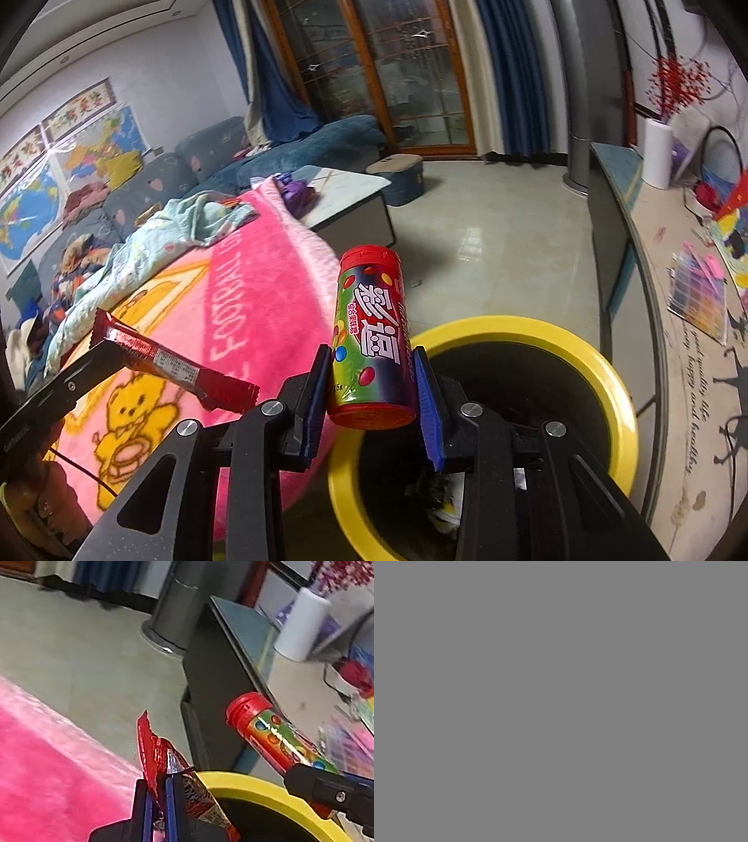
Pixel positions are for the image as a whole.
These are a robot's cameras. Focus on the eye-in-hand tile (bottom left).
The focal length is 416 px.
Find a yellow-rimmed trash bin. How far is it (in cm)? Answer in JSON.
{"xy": [340, 840], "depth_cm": 40.2}
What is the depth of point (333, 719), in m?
0.796
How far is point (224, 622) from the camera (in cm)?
121.7
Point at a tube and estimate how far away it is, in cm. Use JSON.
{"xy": [273, 732], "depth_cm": 24.1}
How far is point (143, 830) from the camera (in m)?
0.093
